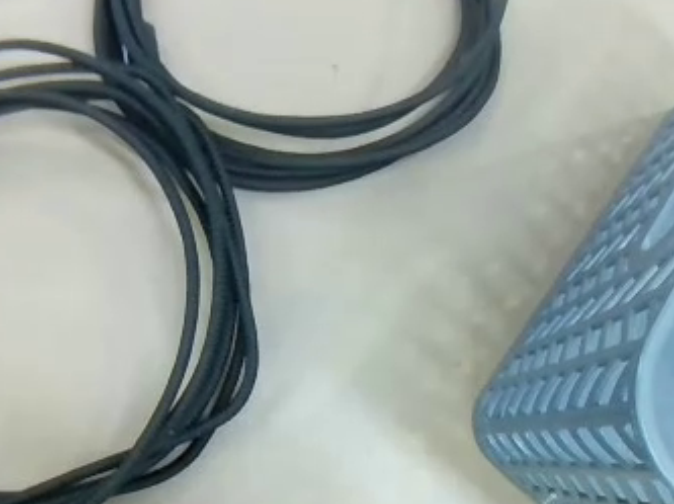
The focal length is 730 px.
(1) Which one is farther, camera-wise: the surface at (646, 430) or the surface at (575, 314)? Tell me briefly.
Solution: Probably the surface at (575, 314).
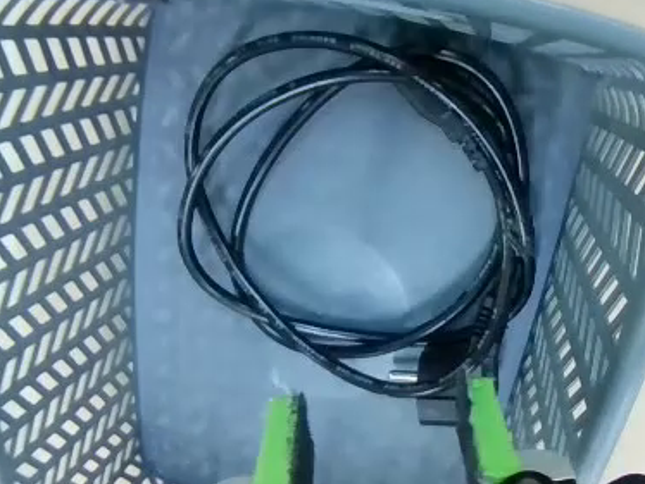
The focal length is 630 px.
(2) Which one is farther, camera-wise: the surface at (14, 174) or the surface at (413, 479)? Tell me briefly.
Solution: Probably the surface at (413, 479).
